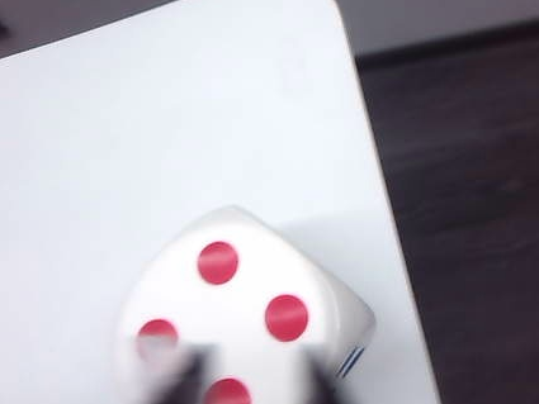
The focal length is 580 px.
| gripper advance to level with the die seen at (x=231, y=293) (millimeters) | 90 |
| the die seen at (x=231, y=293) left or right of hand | left |
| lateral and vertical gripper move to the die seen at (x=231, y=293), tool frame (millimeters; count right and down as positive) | -23, 85 |
